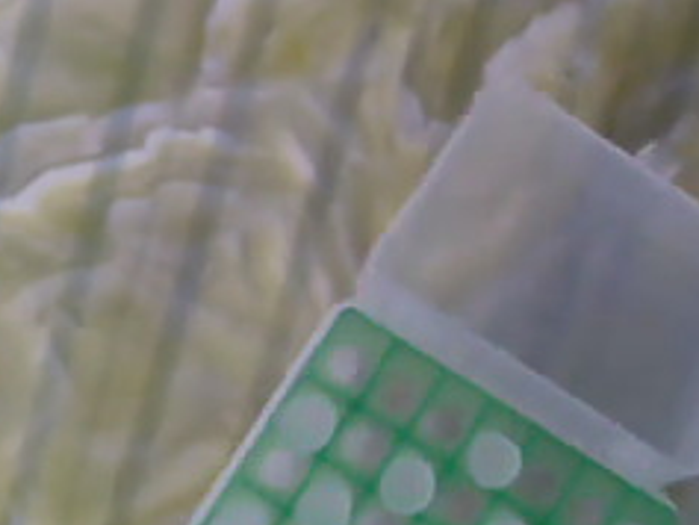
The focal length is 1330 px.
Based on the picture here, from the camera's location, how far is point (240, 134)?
1.724 ft

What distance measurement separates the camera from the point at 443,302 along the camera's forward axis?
520 millimetres

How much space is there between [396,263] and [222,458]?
106 millimetres

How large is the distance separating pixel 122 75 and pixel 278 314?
0.353ft

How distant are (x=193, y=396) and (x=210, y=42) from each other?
0.14 m

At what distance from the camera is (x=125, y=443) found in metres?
0.55

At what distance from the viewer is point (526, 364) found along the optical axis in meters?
0.51

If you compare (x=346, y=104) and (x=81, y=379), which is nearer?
(x=346, y=104)

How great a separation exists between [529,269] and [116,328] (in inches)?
6.43

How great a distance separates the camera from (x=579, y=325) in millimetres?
515

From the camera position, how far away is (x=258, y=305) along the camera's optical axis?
53.5cm

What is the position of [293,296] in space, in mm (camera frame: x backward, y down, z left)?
(-532, 13, 21)

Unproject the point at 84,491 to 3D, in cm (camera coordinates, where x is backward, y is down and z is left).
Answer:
(-55.9, 9.1, 10.4)

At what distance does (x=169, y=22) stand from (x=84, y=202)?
0.08m

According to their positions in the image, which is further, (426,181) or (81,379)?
(81,379)

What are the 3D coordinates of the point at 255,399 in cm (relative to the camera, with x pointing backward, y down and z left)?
(-54.1, 5.4, 3.7)

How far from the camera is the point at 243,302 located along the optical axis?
0.54m

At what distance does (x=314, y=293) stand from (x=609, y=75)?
14.3cm

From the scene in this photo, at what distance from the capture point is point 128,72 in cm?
52.9

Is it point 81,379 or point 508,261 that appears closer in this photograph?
point 508,261

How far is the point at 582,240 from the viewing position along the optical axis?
0.51m
